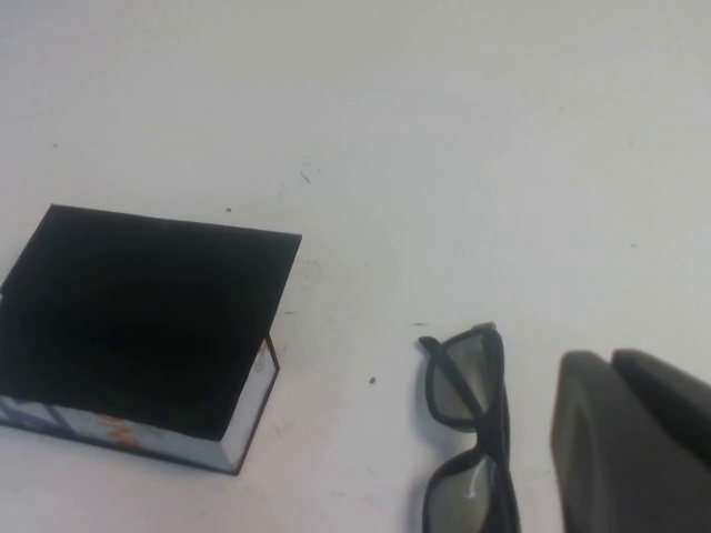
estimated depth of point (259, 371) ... 0.358 metres
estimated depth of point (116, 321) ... 0.364 metres
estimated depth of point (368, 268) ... 0.433 metres
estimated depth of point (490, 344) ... 0.363 metres
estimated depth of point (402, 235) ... 0.450 metres
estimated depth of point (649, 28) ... 0.587 metres
